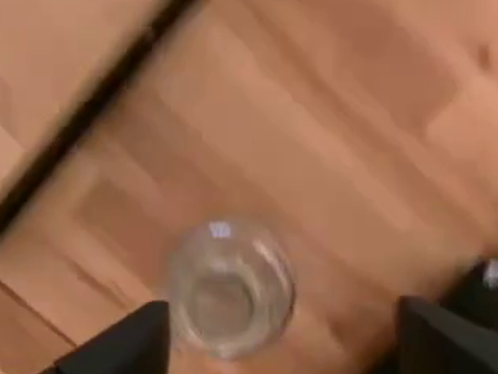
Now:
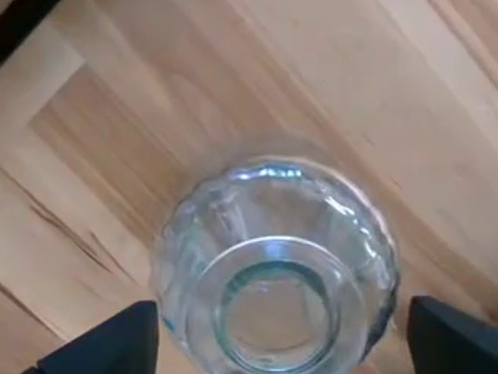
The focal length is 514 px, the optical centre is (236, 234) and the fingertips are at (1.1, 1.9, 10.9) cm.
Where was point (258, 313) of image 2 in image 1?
[215, 307]
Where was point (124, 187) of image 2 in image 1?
[135, 251]
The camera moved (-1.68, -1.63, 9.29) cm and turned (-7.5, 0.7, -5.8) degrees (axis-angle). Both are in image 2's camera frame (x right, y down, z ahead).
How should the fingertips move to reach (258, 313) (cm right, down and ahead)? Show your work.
In image 1: (215, 307)
Lens distortion: small
With the camera's turn undone = (215, 307) rotated by (7.5, -0.7, 5.8) degrees = (205, 237)
Shift in y = 237 − 313 = -76 px
Pixels from centre = 237 − 234 = 3 px
Depth = (focal length × move down − pixels from centre × move ahead) ÷ shift = (514 × (-1.63) − 3 × 9.29) ÷ (-76) = (-837.82 − 27.87) ÷ (-76) = -865.69 ÷ (-76) = 11.4 cm
Right of the camera = (x − centre x) × depth ÷ focal length = (258 − 236) × 11.4 ÷ 514 = 0.5 cm
Down from the camera = (y − centre y) × depth ÷ focal length = (313 − 234) × 11.4 ÷ 514 = 1.8 cm
Offset = (right, down, depth) − fingertips = (0.5, 1.8, 11.4) − (1.1, 1.9, 10.9) = (-0.6, -0.1, 0.5) cm
Between the fingers? yes
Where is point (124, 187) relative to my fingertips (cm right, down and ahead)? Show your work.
In image 1: (135, 251)
Lens distortion: small
With the camera's turn undone = (135, 251) rotated by (7.5, -0.7, 5.8) degrees = (130, 173)
Shift in y = 173 − 187 = -14 px
Pixels from centre = 173 − 234 = -61 px
Depth = (focal length × move down − pixels from centre × move ahead) ÷ shift = (514 × (-1.63) − (-61) × 9.29) ÷ (-14) = (-837.82 − (-566.69)) ÷ (-14) = -271.13 ÷ (-14) = 19.4 cm
Right of the camera = (x − centre x) × depth ÷ focal length = (124 − 236) × 19.4 ÷ 514 = -4.2 cm
Down from the camera = (y − centre y) × depth ÷ focal length = (187 − 234) × 19.4 ÷ 514 = -1.8 cm
Offset = (right, down, depth) − fingertips = (-4.2, -1.8, 19.4) − (1.1, 1.9, 10.9) = (-5.3, -3.7, 8.5) cm
Between the fingers? no
